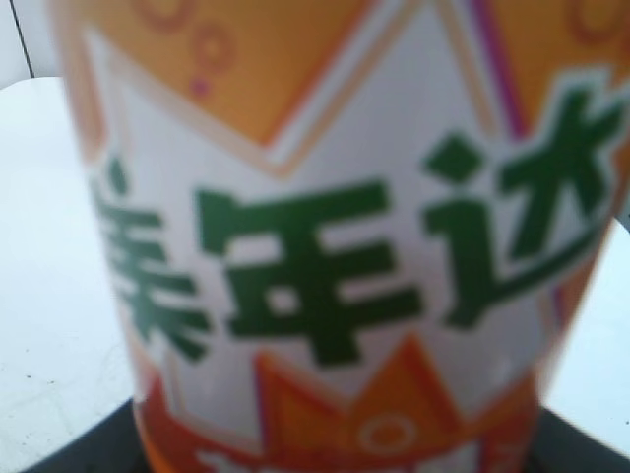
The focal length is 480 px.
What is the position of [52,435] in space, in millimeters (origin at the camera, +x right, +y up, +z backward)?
(-91, -74, -169)

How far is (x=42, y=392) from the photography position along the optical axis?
0.18 metres

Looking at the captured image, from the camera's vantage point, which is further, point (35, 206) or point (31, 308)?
point (35, 206)

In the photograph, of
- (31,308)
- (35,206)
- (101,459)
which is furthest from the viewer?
(35,206)

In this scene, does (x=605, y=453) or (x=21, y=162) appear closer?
(x=605, y=453)

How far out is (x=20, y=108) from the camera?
479 millimetres

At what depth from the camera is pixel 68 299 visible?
0.763 ft

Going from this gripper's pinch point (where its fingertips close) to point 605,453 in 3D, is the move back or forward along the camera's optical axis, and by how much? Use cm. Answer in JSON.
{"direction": "back", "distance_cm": 5.1}

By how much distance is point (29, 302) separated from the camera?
0.23 m

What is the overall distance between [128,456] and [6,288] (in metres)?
0.21

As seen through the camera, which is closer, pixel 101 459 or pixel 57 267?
pixel 101 459

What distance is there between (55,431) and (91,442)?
0.389 feet

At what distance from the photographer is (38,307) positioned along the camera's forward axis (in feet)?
0.75

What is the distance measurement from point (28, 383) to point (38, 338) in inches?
1.01

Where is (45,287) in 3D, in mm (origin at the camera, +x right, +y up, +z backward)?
(-133, -33, -240)

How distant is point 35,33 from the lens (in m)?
0.60

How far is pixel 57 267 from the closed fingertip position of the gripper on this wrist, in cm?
19.3

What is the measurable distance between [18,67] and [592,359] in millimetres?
670

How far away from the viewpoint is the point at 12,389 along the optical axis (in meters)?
0.19

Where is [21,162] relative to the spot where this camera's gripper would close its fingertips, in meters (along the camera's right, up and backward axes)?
(-0.225, 0.079, -0.249)

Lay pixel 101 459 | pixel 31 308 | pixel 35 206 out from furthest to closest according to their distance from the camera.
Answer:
pixel 35 206 > pixel 31 308 > pixel 101 459

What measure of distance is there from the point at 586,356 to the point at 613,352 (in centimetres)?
1.2

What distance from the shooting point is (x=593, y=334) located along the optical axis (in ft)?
0.69

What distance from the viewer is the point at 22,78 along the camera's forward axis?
0.61m

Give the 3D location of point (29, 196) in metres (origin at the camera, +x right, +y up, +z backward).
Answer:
(-0.189, 0.016, -0.323)

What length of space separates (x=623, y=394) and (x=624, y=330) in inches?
1.55
